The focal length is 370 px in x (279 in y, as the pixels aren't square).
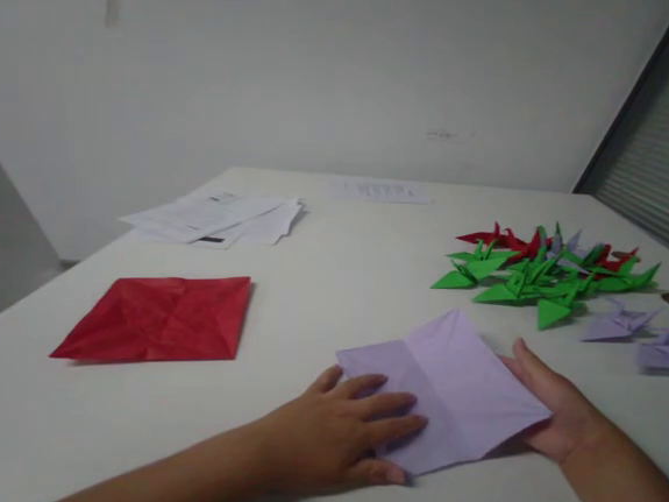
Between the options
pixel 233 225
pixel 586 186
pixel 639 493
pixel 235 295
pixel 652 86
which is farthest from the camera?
pixel 586 186

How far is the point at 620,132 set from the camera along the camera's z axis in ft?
3.27

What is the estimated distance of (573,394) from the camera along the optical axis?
0.31 meters

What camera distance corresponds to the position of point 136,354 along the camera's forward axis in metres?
0.45

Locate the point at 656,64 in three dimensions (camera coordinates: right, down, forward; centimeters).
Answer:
(83.2, -63.8, 90.7)

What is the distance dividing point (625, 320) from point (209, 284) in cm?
62.0

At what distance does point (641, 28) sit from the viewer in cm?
94.2

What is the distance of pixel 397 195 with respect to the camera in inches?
38.80

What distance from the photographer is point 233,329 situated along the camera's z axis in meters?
0.50

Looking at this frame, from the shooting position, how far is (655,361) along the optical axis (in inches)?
17.25

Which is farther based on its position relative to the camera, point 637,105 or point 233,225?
point 637,105

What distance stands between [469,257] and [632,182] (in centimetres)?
66.9

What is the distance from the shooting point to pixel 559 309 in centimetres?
51.7

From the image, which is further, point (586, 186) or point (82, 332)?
point (586, 186)

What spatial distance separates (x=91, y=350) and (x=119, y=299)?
0.12 metres

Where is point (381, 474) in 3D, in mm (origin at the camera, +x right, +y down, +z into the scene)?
(41, 260, 311)

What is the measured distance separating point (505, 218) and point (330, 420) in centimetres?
75.9

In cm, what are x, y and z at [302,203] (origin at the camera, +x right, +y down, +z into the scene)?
(-7.2, -14.5, 87.9)

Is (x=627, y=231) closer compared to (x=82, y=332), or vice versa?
(x=82, y=332)

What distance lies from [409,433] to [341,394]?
0.273 ft

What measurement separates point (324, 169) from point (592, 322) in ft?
3.06

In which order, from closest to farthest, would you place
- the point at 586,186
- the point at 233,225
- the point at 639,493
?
the point at 639,493 → the point at 233,225 → the point at 586,186

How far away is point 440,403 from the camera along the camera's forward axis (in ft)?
1.26
